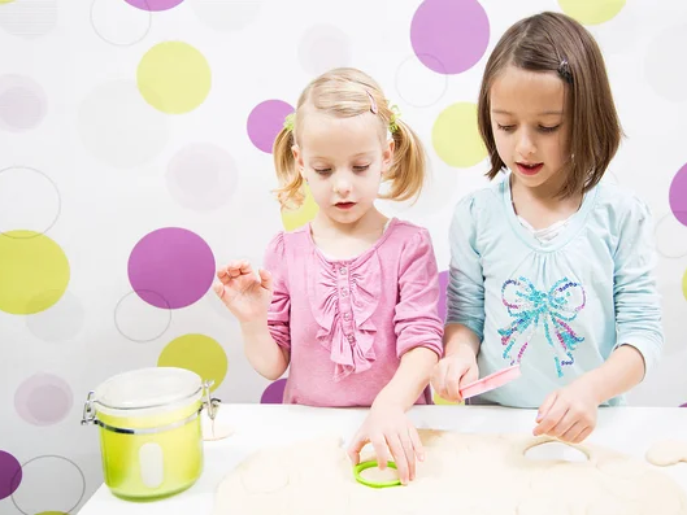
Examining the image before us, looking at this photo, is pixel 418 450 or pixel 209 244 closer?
pixel 418 450

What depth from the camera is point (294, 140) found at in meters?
1.01

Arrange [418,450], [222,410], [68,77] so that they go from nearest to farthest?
[418,450] → [222,410] → [68,77]

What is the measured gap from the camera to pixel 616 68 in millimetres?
1214

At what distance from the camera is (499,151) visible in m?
0.91

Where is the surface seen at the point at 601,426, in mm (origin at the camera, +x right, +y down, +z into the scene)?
(323, 211, 826)

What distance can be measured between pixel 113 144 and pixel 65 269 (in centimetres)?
24

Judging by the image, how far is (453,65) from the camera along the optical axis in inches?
47.4

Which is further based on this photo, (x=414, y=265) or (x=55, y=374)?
(x=55, y=374)

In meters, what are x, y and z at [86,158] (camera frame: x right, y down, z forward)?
(-0.45, -0.17, 1.19)

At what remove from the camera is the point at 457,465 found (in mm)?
734

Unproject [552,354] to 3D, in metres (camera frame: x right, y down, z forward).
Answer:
(0.30, 0.14, 0.95)

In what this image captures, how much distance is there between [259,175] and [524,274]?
20.4 inches

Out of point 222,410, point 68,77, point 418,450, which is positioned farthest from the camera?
point 68,77

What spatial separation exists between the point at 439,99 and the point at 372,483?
2.46 ft

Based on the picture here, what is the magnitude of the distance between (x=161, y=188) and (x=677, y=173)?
960mm

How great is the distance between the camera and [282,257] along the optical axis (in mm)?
1021

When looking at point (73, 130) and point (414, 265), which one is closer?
point (414, 265)

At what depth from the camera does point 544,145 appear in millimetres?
866

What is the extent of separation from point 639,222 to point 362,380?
1.49ft

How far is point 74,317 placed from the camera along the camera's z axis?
4.02 ft

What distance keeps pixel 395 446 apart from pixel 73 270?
754 mm

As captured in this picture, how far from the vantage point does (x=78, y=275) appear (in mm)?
1213
